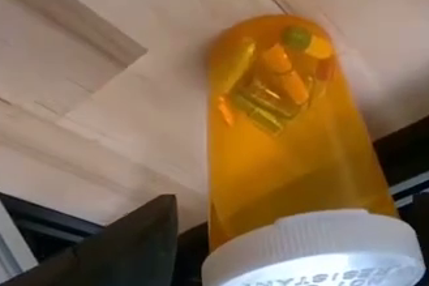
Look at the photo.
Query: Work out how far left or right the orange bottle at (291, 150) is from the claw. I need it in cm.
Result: left: 0.4
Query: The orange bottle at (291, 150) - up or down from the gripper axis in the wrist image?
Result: up
